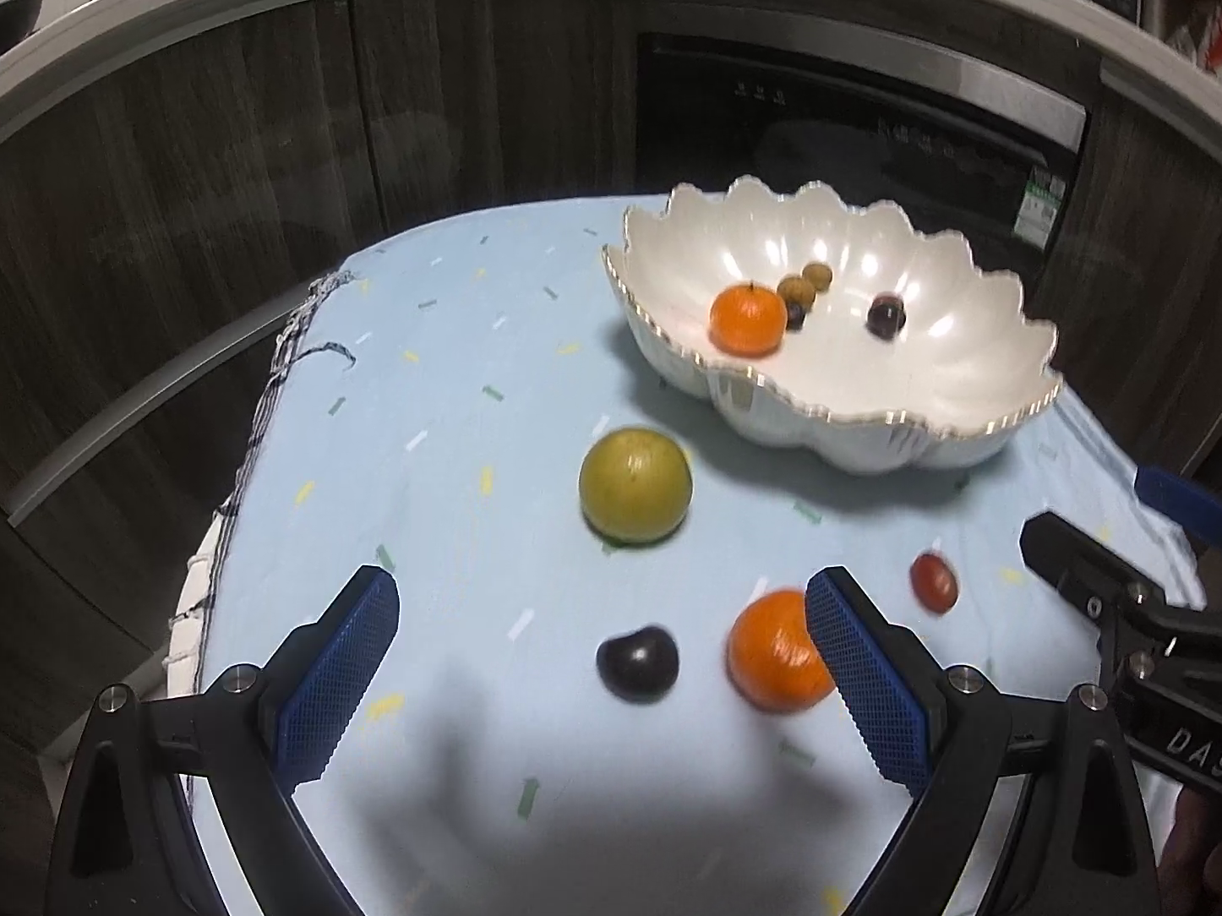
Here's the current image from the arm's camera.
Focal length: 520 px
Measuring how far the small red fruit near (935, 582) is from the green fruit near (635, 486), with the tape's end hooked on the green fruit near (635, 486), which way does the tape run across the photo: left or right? Right
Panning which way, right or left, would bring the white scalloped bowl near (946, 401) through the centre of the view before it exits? Right
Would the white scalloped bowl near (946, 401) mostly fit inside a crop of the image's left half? No
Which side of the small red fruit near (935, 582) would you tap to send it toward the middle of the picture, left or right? Right
